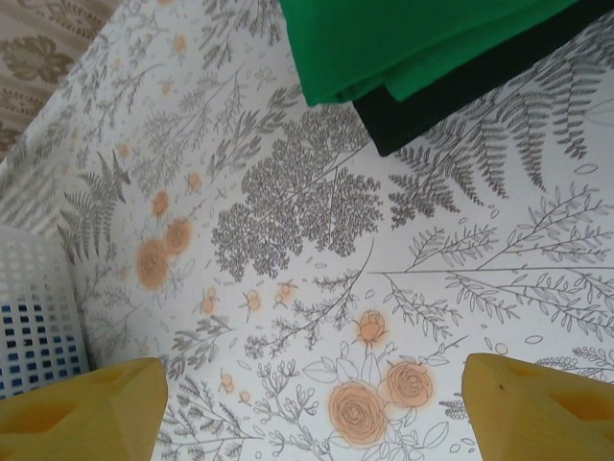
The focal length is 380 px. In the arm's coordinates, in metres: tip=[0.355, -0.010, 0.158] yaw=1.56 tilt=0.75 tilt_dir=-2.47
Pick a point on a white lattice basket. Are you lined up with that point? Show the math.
White lattice basket: pixel (41, 340)
Where the gripper would land if it went straight down: (438, 315)
Error right in the picture ≈ -0.354 m
Error up in the picture ≈ -0.034 m
Picture right, in the arm's axes = (cos(yaw), sin(yaw)) = (cos(1.56), sin(1.56)) = (0.011, 1.000)
Picture up, in the arm's axes = (-sin(yaw), cos(yaw)) = (-1.000, 0.011)
Move = error right × picture right + error up × picture up = -0.354 × (0.011, 1.000) + (-0.034) × (-1.000, 0.011) = (0.030, -0.354) m
Target = tip + move = (0.355, -0.010) + (0.030, -0.354) = (0.385, -0.364) m
Length of the move = √(0.030² + (-0.354)²) = 0.355 m
Lined up (within 0.02 m)? 0.355 ≥ 0.02, so no
